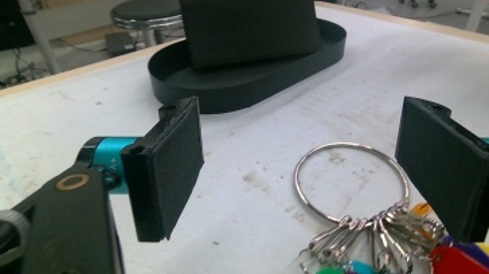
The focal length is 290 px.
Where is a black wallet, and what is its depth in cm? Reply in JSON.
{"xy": [247, 26], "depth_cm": 39.2}
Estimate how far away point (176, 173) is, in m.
0.08
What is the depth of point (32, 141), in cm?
26.6
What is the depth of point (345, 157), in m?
0.25
